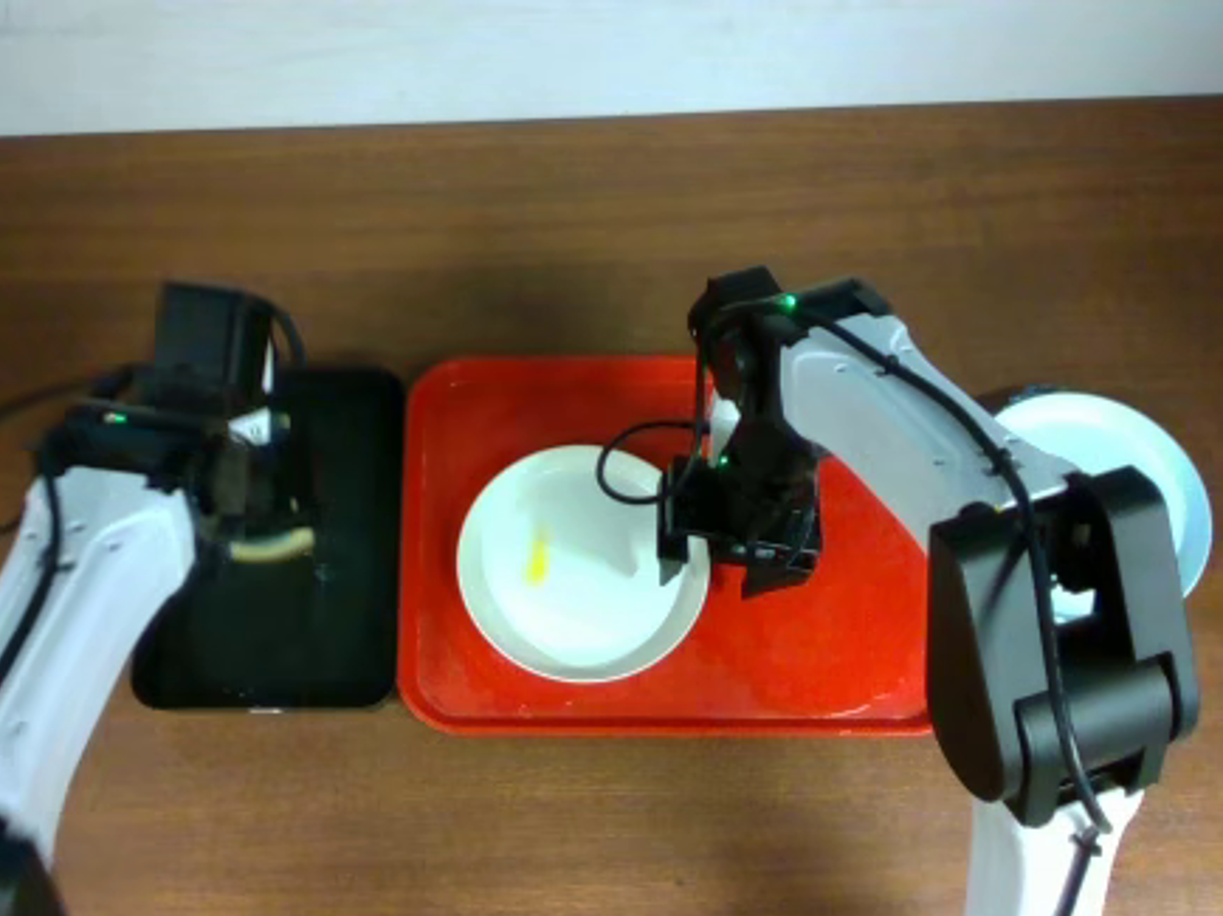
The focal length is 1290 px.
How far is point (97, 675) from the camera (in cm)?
51.1
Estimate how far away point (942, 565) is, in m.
0.523
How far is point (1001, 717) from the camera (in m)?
0.516
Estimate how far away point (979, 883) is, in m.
0.633
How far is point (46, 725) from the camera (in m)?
0.468
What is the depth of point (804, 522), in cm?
84.3
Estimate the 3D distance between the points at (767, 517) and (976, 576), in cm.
30.2
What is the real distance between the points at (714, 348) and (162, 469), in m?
0.376
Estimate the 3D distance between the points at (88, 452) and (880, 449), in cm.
36.4
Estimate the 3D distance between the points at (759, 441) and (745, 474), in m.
0.031
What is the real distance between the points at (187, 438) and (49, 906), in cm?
22.0
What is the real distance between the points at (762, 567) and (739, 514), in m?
0.049
